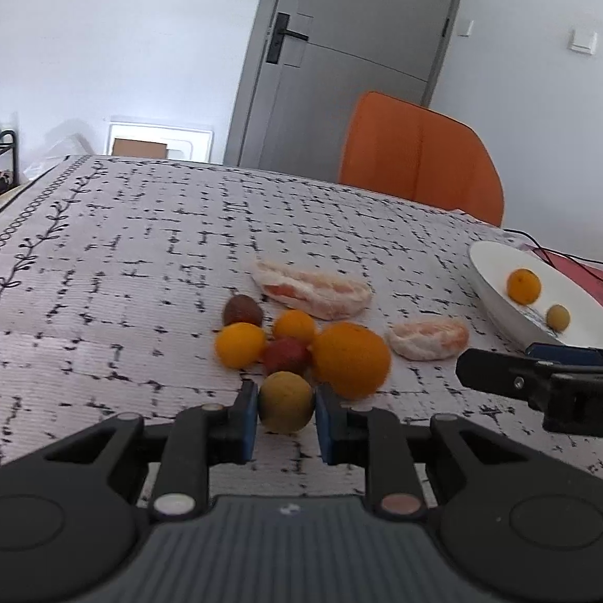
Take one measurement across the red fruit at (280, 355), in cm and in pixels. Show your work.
True size ≈ 2.4 cm
Edges: (263, 355), (311, 356)
Apparent size = √((311 − 263)² + (356 − 355)²) = 48 px
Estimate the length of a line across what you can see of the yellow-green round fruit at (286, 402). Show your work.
True size ≈ 2.4 cm
Edges: (286, 371), (286, 434)
Apparent size = 434 − 371 = 63 px
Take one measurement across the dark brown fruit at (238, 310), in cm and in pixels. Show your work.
True size ≈ 2.2 cm
Edges: (223, 310), (263, 311)
Apparent size = √((263 − 223)² + (311 − 310)²) = 40 px
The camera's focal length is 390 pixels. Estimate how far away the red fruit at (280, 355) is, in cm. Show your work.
Distance from the camera = focal length × true size ÷ apparent size = 390 × 2.4 ÷ 48 = 19.5 cm
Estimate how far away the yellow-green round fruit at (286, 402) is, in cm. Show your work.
Distance from the camera = focal length × true size ÷ apparent size = 390 × 2.4 ÷ 63 = 14.9 cm
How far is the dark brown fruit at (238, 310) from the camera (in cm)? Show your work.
Distance from the camera = focal length × true size ÷ apparent size = 390 × 2.2 ÷ 40 = 21.5 cm
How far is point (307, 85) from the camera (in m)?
1.465
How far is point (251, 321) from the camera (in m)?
0.210
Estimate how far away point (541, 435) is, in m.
0.200
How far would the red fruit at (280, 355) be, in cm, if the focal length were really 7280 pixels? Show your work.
Distance from the camera = focal length × true size ÷ apparent size = 7280 × 2.4 ÷ 48 = 364.0 cm
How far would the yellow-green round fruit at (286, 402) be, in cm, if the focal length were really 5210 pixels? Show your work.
Distance from the camera = focal length × true size ÷ apparent size = 5210 × 2.4 ÷ 63 = 198.5 cm
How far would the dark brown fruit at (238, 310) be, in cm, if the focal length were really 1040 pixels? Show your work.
Distance from the camera = focal length × true size ÷ apparent size = 1040 × 2.2 ÷ 40 = 57.2 cm
